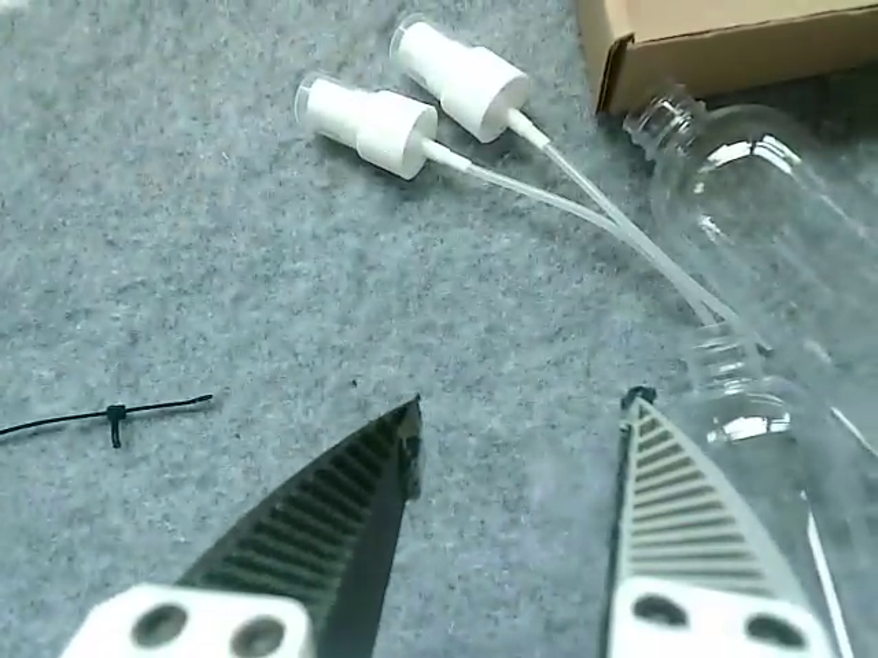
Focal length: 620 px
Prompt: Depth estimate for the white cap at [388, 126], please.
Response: About 18.3 centimeters.

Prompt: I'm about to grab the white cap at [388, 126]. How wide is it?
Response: Best guess: 1.8 centimeters.

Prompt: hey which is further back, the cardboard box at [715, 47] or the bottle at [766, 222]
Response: The bottle is deeper.

